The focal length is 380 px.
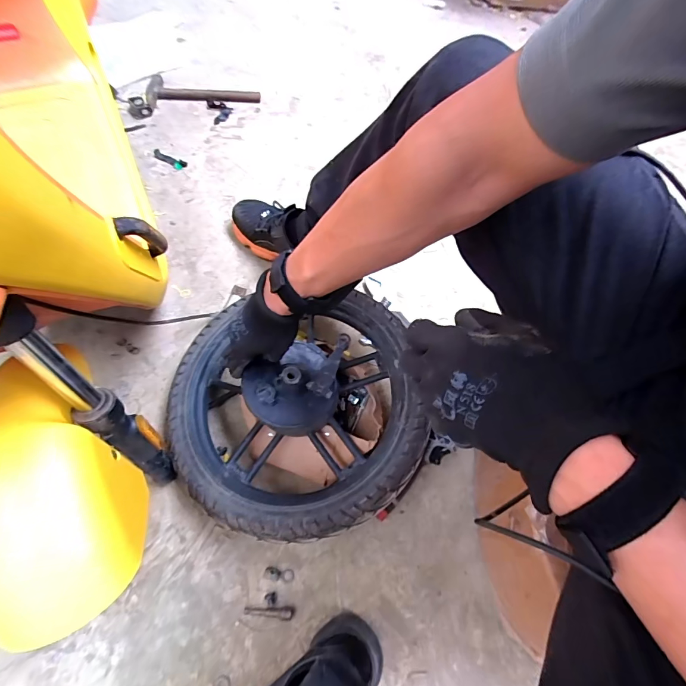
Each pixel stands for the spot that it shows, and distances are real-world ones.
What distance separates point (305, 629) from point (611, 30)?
63.8 cm

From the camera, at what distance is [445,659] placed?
0.488m

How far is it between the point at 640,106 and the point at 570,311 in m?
0.184

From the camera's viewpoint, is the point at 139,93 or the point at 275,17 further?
the point at 275,17

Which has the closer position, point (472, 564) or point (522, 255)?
point (522, 255)

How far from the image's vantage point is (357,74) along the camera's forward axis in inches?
42.82

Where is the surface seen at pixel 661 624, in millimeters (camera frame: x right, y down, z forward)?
(139, 122, 165)

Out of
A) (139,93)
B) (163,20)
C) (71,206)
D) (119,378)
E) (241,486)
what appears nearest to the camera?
(71,206)

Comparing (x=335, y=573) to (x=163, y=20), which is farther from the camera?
(x=163, y=20)

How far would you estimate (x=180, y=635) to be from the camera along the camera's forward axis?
489 millimetres

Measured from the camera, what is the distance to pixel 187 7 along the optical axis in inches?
46.50

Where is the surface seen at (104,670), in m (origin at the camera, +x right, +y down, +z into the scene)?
(-0.297, 0.407, 0.470)

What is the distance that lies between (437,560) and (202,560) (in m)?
0.331

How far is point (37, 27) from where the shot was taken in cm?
60.3

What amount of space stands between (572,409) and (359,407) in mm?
453

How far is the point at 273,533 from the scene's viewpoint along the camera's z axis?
46.7 cm

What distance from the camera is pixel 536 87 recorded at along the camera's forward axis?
0.204 meters

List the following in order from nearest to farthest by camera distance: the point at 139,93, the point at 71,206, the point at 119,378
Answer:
the point at 71,206
the point at 119,378
the point at 139,93

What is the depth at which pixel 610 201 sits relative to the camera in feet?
1.021

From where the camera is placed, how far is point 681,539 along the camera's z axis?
163 mm

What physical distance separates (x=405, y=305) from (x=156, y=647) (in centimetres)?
63.9

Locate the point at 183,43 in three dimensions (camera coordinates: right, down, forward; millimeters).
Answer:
(-466, -876, 1107)

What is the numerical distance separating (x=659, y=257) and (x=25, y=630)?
62.0 cm
